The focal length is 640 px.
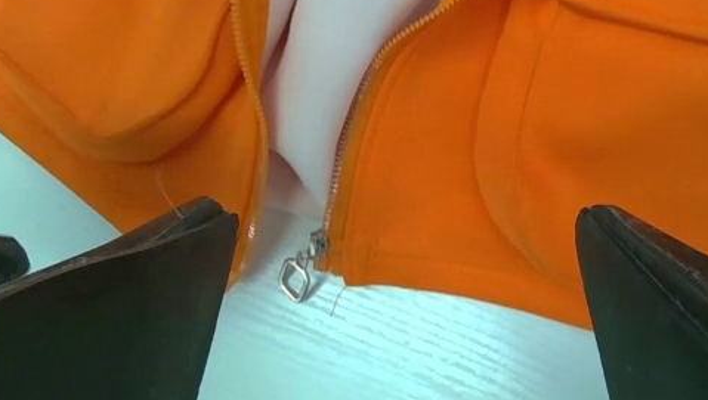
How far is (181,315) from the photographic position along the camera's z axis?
0.125m

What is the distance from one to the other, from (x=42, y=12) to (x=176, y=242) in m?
0.255

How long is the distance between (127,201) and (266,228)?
6.9cm

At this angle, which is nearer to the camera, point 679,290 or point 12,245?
point 679,290

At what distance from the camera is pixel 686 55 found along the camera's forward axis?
22.3 cm

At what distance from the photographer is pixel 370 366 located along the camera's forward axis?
1.010ft

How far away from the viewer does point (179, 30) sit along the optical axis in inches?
11.63

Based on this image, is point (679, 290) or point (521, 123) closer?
point (679, 290)

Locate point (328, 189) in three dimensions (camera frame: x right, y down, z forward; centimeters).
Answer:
(-1.0, -0.5, 28.4)

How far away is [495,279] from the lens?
27.9 centimetres

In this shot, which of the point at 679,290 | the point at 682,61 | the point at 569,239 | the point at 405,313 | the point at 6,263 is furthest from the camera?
the point at 405,313

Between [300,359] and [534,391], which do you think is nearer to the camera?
[534,391]

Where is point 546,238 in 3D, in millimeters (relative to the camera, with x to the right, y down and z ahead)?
(79, 16, 258)

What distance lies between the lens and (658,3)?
0.222 metres

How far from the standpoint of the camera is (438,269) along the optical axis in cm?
28.6

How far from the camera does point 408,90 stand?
0.272 m

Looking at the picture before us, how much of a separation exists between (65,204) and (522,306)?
0.250 metres

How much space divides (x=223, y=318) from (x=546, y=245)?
0.166m

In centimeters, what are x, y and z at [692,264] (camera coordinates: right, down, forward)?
(5.5, 1.1, 9.9)

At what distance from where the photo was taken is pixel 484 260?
0.279 metres

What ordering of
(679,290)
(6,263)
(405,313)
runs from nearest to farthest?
1. (679,290)
2. (6,263)
3. (405,313)

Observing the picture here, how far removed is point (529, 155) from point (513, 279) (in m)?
0.056

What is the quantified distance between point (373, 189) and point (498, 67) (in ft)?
0.250
